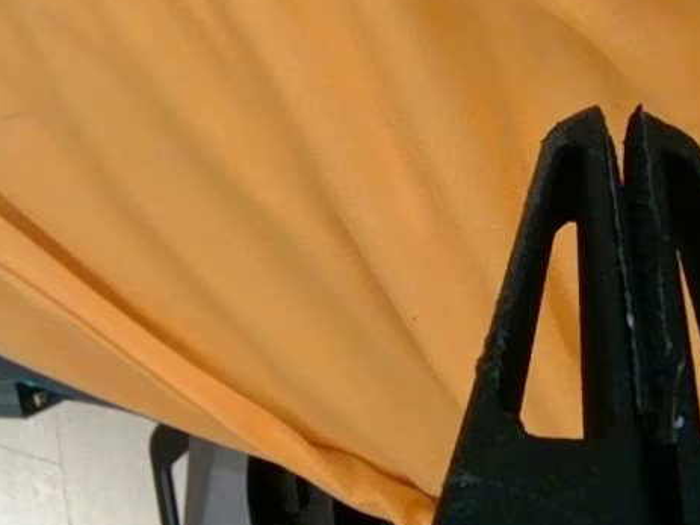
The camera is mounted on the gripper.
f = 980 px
- Let me know the depth of pixel column 410, row 130. Report lengths in cm.
- 22.9 centimetres
- Which one's further back, pixel column 239, row 351 or pixel column 135, row 448?
- pixel column 135, row 448
- Is pixel column 85, row 188 farther from the camera than pixel column 617, row 71, or is it the other way around?
- pixel column 85, row 188
- How far away does pixel column 121, row 433 sit from the point where this was shot, in cm?
- 125.7 centimetres
- What's the camera depth reading for pixel column 112, row 264, in cm?
- 31.7 centimetres
- How distant is pixel column 239, row 351 from pixel column 121, row 433, in cm?
- 99.7 centimetres
